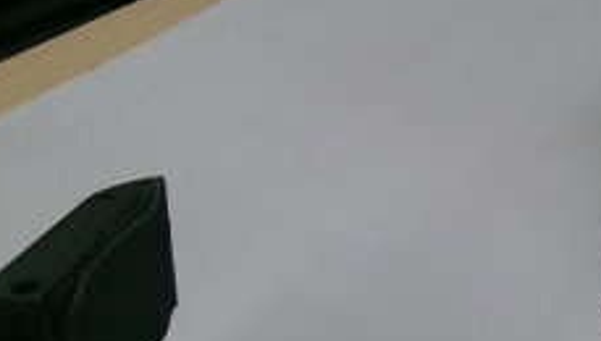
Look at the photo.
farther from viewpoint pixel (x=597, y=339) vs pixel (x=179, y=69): pixel (x=179, y=69)
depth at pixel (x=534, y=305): 26.0 cm
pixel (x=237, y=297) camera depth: 27.7 cm
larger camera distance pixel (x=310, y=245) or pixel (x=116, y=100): pixel (x=116, y=100)
